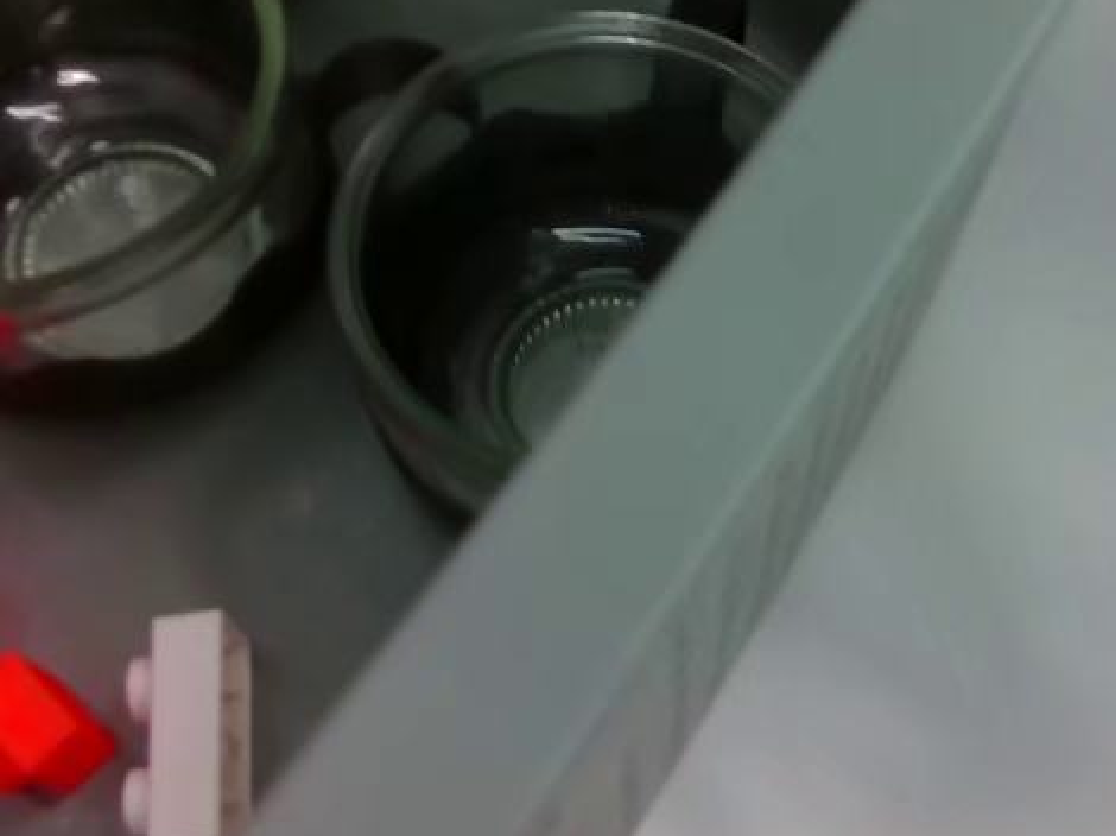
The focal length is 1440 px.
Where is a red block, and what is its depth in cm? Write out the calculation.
Position in the image: (55, 746)
Edges: (58, 682), (58, 794)
Size in the image = 794 - 682 = 112 px
Real size ~ 1.5 cm
Distance = focal length * real size / size in the image = 1440 * 1.5 / 112 = 19.3 cm
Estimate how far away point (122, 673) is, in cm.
21.7
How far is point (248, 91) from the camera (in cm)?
23.2
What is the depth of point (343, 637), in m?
0.22
